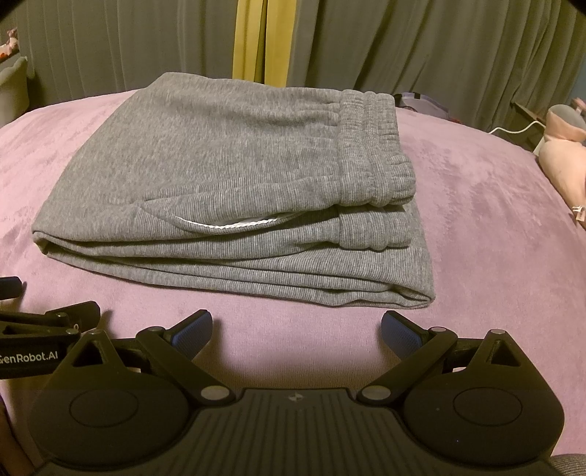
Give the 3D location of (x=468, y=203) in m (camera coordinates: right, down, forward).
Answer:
(0.183, -0.051, 0.254)

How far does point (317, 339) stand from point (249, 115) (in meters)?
0.189

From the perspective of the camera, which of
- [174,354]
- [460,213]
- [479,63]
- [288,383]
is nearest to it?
[174,354]

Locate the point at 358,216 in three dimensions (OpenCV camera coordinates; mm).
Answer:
(36, -21, 167)

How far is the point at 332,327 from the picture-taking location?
0.558 feet

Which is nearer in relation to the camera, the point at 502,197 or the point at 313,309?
the point at 313,309

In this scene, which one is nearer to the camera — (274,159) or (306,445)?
(306,445)

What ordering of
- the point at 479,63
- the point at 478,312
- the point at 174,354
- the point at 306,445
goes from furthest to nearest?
1. the point at 479,63
2. the point at 478,312
3. the point at 174,354
4. the point at 306,445

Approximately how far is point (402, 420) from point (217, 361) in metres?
0.129

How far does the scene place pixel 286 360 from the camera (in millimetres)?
156

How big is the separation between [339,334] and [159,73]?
1211 mm

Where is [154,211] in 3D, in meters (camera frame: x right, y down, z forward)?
(-0.087, -0.024, 0.145)

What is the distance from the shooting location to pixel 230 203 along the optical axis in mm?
149

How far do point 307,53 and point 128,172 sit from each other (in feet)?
3.032

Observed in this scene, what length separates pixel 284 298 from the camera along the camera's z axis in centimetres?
17.9

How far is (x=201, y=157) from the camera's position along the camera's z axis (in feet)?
0.647

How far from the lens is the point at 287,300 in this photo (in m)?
0.178

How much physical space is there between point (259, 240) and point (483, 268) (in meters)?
0.197

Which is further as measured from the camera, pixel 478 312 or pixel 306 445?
pixel 478 312

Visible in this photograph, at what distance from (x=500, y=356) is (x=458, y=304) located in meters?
0.125

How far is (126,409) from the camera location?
0.044 meters

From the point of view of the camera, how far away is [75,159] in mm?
176

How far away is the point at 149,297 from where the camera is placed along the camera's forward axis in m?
0.171
